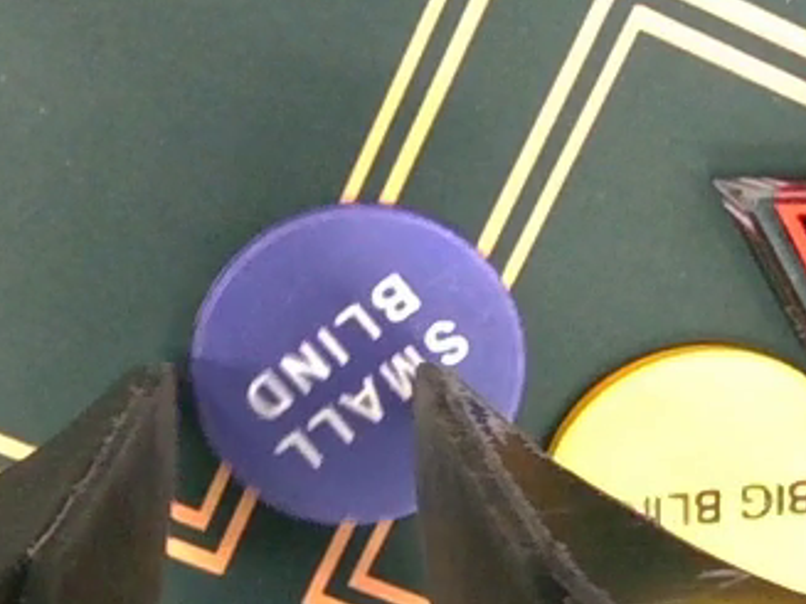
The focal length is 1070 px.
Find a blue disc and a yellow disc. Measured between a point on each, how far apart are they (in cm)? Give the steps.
Blue disc: pixel (356, 299), depth ≈ 14.8 cm
Yellow disc: pixel (706, 435), depth ≈ 15.7 cm
Gap in the image plane ≈ 5.6 cm
Depth gap = 15.7 − 14.8 = 0.9 cm
Total distance = √(gap in the image plane² + depth gap²) = √(5.6² + 0.9²) = 5.7 cm
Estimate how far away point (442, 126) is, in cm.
14.8
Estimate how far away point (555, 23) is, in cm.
14.4
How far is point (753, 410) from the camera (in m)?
0.156
